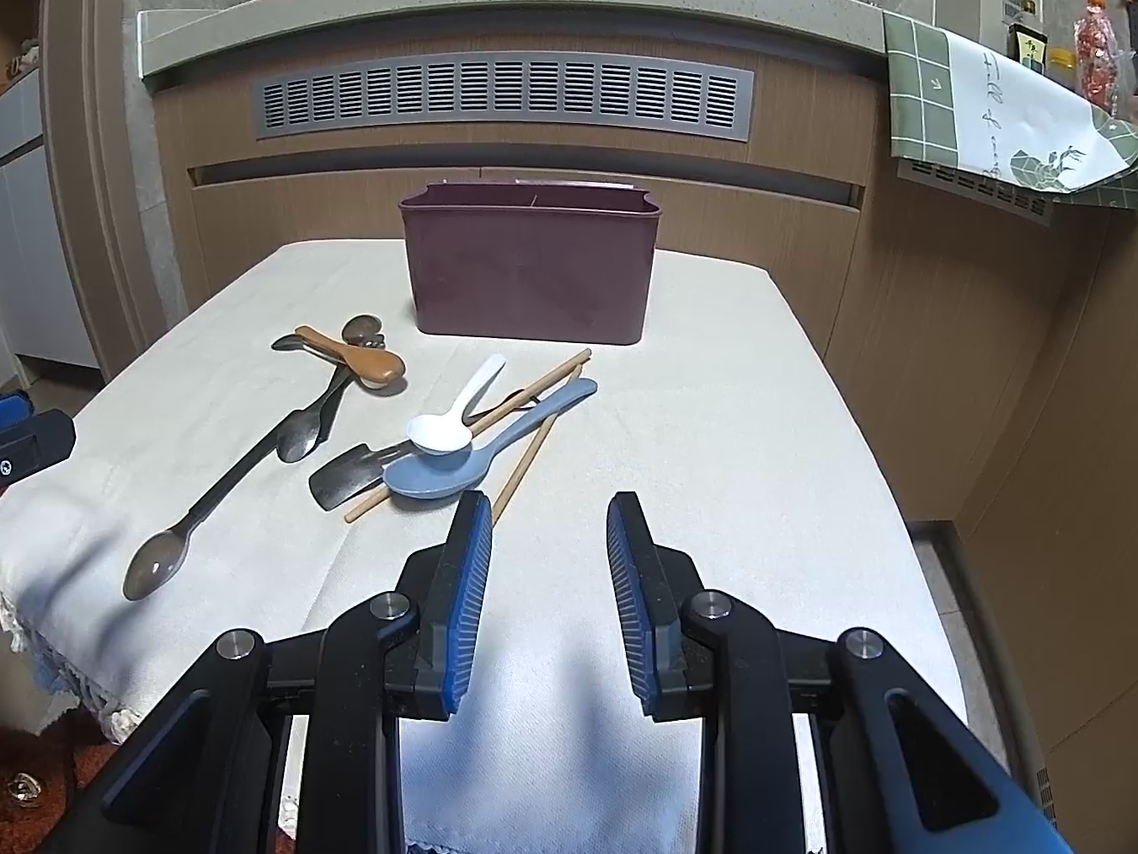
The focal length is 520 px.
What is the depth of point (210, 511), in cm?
23.4
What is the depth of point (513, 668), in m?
0.18
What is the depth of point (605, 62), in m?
0.47
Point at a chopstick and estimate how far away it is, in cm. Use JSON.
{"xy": [558, 373], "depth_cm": 35.2}
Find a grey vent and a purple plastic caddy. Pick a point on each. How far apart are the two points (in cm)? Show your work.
Grey vent: at (572, 88), depth ≈ 48.5 cm
Purple plastic caddy: at (506, 259), depth ≈ 36.2 cm
Difference across the image ≈ 22.4 cm
Depth difference = 48.5 - 36.2 = 12.3 cm
Straight-line distance = √(difference across the image² + depth difference²) = √(22.4² + 12.3²) = 25.6 cm
